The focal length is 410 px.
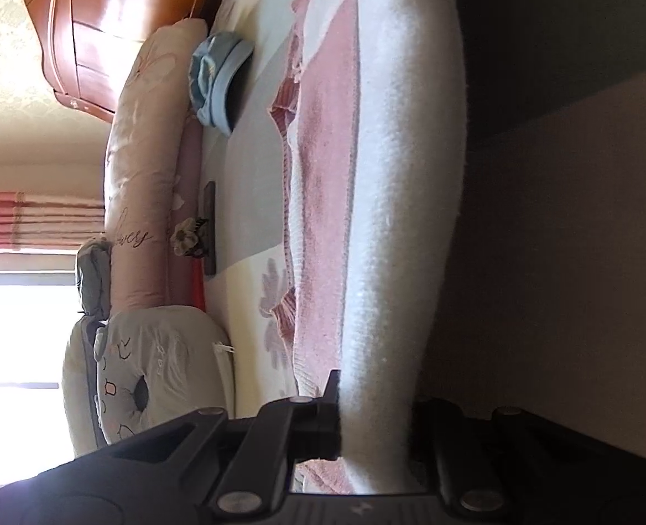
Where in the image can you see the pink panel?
(324, 219)

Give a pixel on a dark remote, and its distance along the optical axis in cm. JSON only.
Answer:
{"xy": [208, 226], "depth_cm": 68.7}

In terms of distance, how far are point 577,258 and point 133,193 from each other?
0.835 m

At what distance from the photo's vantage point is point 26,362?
206.3 cm

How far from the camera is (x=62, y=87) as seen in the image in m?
1.353

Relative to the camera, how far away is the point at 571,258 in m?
0.122

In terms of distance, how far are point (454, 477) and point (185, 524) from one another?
1.86 inches

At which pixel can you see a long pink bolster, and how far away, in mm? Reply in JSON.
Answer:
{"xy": [145, 176], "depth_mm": 794}

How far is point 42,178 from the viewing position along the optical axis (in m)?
2.112

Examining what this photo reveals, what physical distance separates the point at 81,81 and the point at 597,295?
1.746 metres

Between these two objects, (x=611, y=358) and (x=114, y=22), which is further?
(x=114, y=22)

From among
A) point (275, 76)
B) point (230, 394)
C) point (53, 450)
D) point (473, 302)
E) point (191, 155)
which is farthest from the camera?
point (53, 450)

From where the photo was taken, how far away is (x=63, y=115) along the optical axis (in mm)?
1683

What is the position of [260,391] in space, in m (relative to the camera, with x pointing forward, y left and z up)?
(0.462, 0.074, -0.149)

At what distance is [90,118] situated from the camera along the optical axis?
1777mm

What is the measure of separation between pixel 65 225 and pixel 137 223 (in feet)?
5.750

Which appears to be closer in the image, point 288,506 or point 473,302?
point 288,506

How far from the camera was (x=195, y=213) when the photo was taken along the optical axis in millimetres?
838

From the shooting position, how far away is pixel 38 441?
2001 millimetres

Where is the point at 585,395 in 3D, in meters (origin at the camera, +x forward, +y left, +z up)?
(0.112, -0.087, -0.044)
